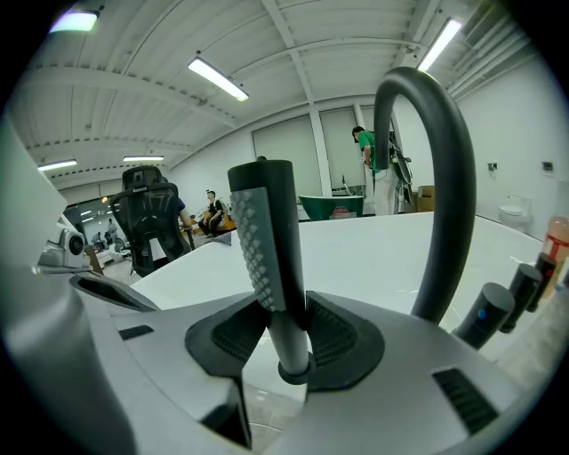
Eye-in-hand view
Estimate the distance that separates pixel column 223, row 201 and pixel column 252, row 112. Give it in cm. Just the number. 261.0
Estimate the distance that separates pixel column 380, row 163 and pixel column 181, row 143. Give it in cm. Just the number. 503.1
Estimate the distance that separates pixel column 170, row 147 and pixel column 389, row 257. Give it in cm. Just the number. 517.4
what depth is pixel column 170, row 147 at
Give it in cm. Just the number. 284.2
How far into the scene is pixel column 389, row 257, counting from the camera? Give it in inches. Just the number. 25.0
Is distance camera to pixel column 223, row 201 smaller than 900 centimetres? yes
